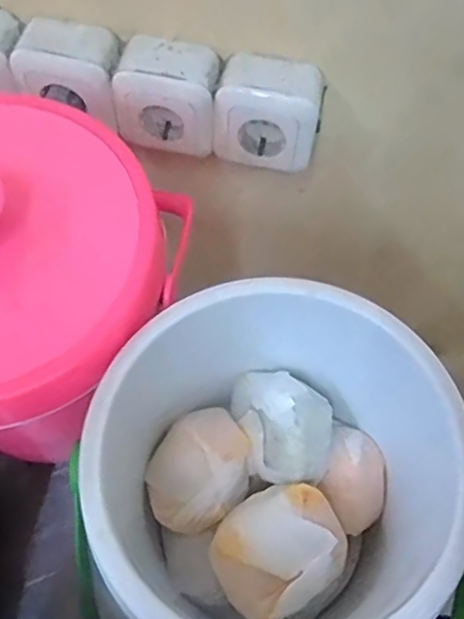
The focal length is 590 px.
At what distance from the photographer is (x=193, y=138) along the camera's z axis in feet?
1.626

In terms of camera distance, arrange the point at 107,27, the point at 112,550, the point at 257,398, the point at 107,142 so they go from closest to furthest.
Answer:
the point at 112,550 < the point at 107,142 < the point at 257,398 < the point at 107,27

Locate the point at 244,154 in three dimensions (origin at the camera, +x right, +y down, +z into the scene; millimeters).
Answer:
(10, -127, 493)

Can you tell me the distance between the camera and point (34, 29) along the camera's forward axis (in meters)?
0.468

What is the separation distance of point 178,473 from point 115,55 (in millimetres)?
326

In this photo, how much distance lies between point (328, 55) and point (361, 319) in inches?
8.93

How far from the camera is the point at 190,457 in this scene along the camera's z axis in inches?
16.50

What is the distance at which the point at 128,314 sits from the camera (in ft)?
1.192

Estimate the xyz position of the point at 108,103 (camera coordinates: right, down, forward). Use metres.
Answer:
(-0.099, -0.166, 0.483)

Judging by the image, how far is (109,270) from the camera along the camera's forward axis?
13.70 inches

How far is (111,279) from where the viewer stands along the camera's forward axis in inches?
13.68

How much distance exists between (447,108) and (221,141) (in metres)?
0.187

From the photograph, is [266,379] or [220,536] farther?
[266,379]

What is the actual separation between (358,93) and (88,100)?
218 millimetres

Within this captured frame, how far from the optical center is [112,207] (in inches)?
14.13

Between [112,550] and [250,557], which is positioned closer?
[112,550]

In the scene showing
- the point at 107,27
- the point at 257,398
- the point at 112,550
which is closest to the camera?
the point at 112,550

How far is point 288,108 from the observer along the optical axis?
0.453 metres

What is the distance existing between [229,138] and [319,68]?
0.088 m

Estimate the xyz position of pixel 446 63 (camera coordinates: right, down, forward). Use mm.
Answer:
(163, -187, 457)

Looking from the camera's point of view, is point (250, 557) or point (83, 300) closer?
point (83, 300)

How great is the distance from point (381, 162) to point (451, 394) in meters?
0.280

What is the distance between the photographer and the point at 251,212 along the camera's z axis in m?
0.624
